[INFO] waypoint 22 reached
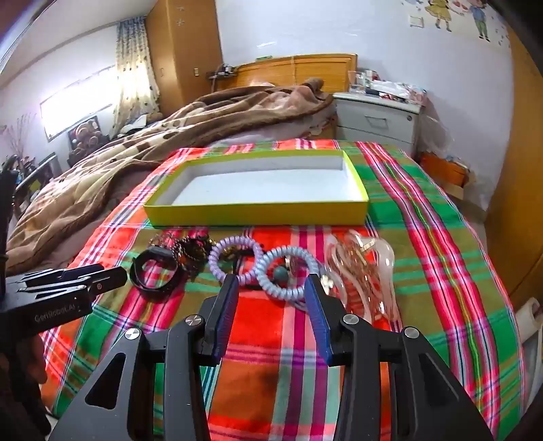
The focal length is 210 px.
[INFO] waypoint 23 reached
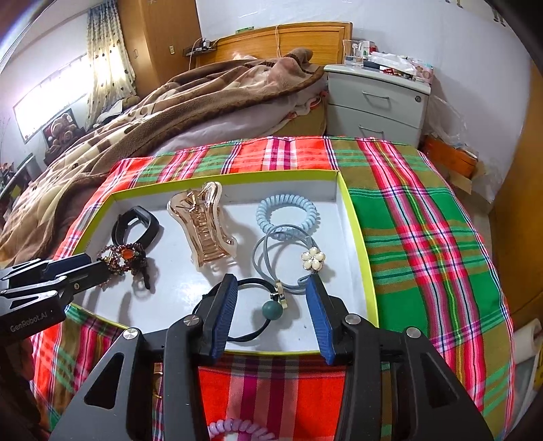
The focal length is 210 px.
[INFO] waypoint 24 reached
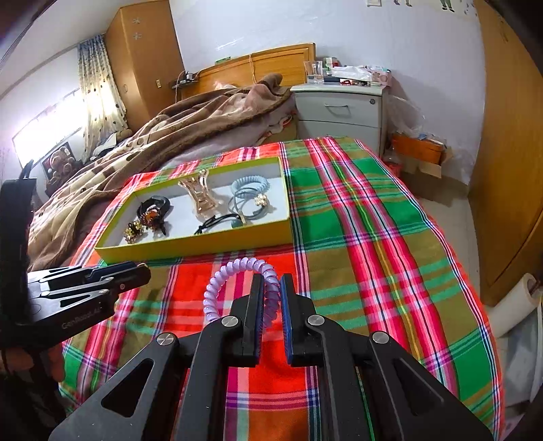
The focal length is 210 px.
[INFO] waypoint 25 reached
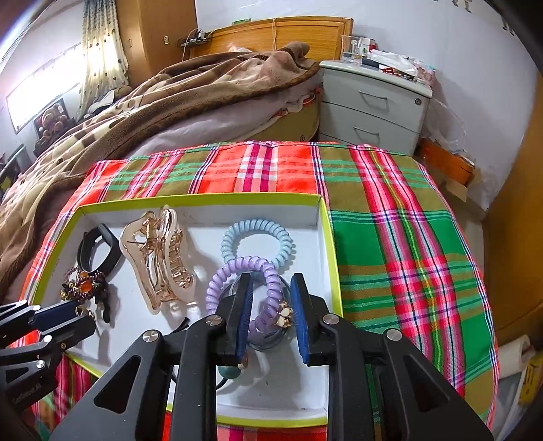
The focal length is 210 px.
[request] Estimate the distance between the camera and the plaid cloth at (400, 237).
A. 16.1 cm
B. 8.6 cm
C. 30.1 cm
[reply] A
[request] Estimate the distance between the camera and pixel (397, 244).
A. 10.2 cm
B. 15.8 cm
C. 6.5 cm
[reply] B
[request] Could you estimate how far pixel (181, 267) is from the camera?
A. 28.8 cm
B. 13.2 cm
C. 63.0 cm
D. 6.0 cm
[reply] B
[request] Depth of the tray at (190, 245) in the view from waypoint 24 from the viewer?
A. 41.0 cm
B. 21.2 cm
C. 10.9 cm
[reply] B
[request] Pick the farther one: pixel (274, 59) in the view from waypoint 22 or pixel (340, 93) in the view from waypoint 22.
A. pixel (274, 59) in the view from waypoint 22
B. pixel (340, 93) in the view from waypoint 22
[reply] A
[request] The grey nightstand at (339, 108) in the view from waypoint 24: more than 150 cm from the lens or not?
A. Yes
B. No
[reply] B
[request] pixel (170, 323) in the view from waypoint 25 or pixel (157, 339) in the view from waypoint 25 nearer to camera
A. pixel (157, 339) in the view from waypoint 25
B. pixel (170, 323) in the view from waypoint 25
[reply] A
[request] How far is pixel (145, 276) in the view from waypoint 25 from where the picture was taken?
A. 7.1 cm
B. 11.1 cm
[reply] B
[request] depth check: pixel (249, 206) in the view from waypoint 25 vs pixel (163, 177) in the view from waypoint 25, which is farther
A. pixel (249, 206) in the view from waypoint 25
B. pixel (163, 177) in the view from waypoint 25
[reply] B
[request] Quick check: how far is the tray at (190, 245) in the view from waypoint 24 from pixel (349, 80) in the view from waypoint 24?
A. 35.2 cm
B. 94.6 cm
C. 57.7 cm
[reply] B
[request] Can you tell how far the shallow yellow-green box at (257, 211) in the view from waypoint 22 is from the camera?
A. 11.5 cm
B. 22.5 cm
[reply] B
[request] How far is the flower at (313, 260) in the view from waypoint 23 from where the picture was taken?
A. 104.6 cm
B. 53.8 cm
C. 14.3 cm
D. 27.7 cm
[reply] C
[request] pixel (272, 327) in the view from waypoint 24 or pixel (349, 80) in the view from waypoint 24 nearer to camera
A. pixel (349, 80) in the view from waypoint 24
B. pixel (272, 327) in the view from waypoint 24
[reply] B
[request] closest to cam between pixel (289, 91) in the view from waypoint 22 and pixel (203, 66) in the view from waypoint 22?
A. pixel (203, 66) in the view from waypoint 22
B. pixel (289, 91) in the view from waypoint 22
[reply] B
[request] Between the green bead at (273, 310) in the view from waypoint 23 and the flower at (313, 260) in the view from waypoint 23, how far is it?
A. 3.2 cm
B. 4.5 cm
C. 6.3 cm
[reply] B
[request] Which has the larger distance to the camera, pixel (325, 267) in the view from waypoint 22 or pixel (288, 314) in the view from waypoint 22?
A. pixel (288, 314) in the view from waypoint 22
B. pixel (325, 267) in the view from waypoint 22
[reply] B
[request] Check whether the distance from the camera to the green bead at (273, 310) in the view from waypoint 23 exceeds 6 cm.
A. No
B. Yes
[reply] B
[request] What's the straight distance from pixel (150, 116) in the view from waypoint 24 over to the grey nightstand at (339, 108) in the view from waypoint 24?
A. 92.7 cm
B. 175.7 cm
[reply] B
